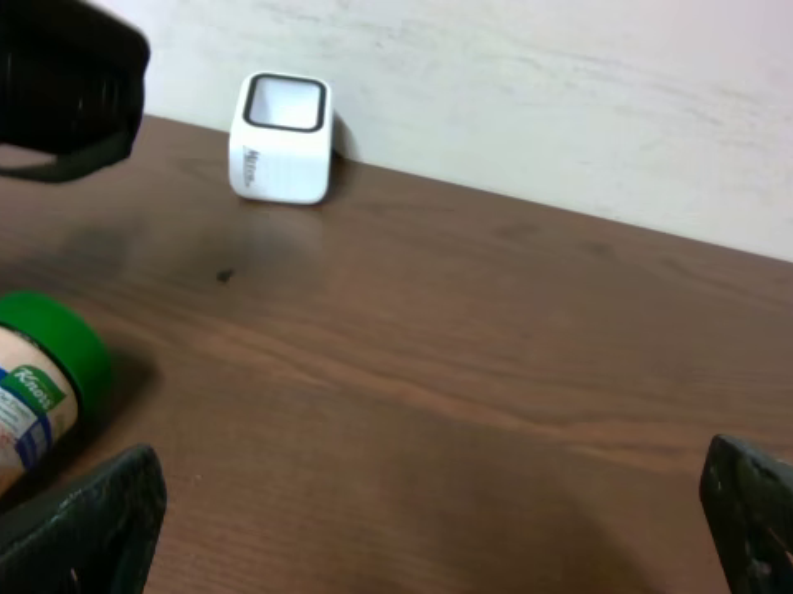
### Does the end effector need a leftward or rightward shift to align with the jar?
left

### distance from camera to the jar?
about 8.3 inches

